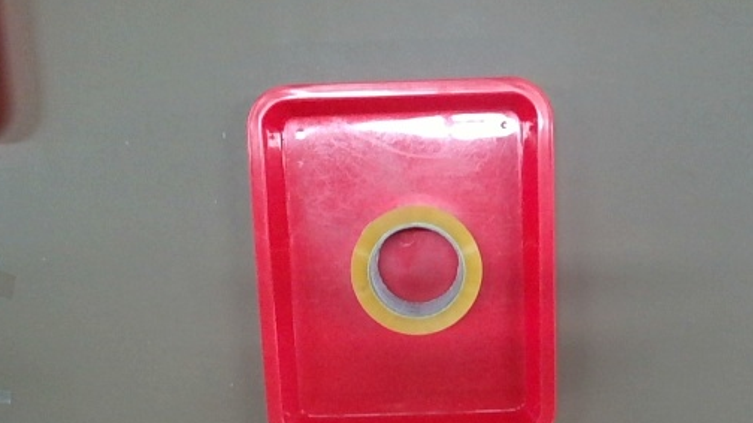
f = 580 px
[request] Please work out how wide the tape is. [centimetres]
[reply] Approximately 11.1 centimeters.
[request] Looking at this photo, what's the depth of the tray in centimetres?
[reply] That's 55.2 centimeters.
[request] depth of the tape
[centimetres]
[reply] About 49.5 centimeters from the camera.
